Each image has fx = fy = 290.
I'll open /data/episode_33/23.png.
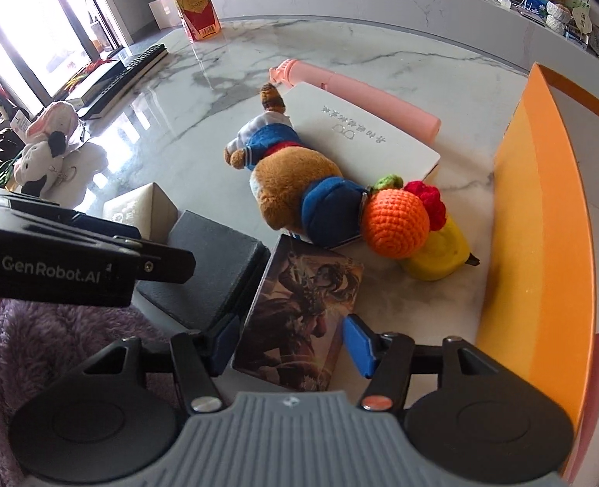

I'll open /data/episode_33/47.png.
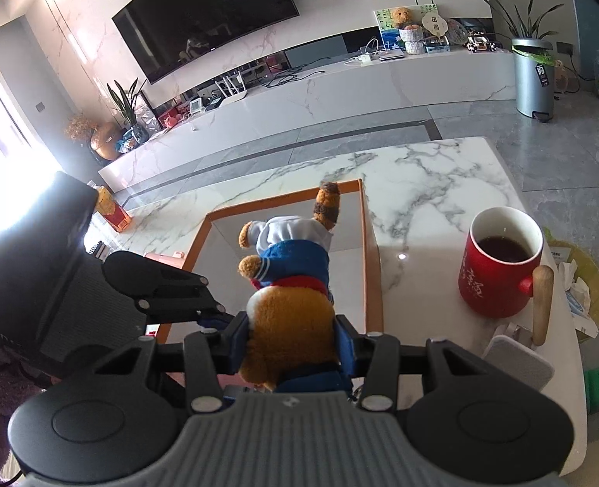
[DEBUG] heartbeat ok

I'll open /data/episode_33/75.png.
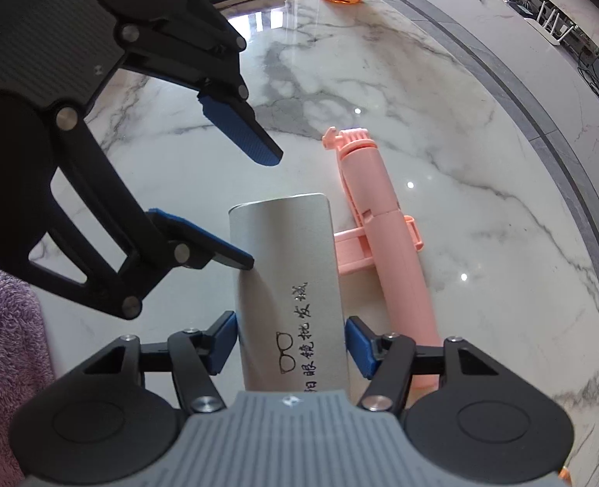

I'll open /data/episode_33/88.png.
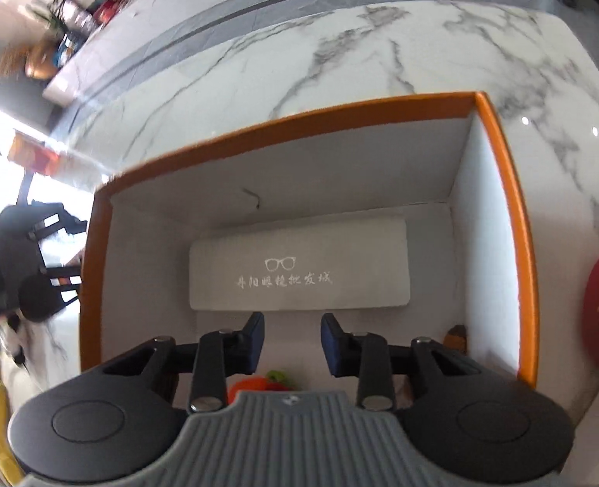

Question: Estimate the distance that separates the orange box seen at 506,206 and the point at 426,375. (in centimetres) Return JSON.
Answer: {"estimate_cm": 6}

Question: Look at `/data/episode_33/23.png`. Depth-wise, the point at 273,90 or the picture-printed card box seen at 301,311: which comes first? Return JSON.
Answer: {"estimate": "picture-printed card box seen at 301,311"}

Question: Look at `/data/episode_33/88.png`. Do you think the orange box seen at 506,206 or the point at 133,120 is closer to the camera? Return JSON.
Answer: {"estimate": "orange box seen at 506,206"}

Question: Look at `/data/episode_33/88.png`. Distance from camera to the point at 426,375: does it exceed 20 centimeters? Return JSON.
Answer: {"estimate": false}

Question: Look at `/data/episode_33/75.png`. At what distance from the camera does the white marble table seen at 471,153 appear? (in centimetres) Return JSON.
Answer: {"estimate_cm": 24}

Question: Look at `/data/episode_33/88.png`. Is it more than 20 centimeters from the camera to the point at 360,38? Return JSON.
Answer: {"estimate": true}

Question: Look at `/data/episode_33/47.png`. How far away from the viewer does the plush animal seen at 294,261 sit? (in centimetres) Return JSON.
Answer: {"estimate_cm": 14}

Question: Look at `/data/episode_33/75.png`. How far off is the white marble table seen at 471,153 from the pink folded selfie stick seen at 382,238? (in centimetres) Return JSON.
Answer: {"estimate_cm": 17}

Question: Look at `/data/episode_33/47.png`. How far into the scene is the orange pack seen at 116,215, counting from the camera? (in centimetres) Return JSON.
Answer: {"estimate_cm": 72}

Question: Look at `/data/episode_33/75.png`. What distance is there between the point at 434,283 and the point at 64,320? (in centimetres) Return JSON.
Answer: {"estimate_cm": 29}

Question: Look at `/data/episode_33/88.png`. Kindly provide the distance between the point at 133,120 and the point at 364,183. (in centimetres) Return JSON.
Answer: {"estimate_cm": 37}

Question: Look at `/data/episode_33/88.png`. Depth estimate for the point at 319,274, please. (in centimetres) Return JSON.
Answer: {"estimate_cm": 17}

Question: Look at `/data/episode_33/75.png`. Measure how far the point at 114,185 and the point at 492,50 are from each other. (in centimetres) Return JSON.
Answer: {"estimate_cm": 171}

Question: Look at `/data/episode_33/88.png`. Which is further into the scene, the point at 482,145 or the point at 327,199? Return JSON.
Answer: {"estimate": "point at 327,199"}

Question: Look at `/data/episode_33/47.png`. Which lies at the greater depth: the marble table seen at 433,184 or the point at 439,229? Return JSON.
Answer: {"estimate": "marble table seen at 433,184"}

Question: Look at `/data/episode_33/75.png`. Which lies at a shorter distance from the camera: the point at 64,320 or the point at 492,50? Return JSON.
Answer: {"estimate": "point at 64,320"}

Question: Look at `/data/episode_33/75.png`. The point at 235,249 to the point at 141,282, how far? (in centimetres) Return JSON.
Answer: {"estimate_cm": 5}

